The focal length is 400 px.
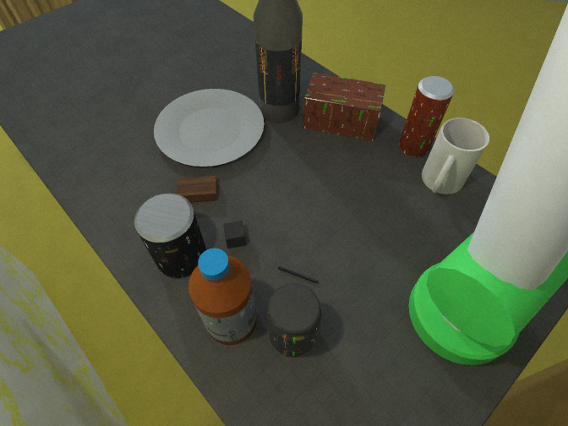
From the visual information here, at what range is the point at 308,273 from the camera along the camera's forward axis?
1.902 ft

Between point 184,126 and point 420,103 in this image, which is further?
point 184,126

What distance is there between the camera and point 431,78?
0.615 metres

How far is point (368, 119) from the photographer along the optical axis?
687 millimetres

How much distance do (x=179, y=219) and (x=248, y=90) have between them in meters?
0.397

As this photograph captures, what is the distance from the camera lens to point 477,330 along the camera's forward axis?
1.426 feet

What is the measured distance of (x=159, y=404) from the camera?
121.2 cm

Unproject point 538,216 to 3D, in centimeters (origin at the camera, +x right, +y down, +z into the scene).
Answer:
(20.0, 0.3, 31.7)

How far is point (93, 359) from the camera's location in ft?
4.216

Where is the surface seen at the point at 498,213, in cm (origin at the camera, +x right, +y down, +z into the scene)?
(18.5, 0.0, 35.0)

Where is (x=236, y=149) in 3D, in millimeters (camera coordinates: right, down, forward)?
(-83, -111, 700)

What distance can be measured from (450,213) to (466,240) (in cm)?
19.5

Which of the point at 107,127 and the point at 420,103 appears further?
the point at 107,127

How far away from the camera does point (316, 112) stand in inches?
27.72

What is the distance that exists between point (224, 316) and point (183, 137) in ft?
1.308

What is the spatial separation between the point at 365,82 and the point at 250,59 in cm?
28.0

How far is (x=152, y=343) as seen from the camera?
4.309 feet

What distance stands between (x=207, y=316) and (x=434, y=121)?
0.450 m

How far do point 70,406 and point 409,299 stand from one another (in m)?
0.732

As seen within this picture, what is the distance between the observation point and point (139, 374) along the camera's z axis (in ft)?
4.136
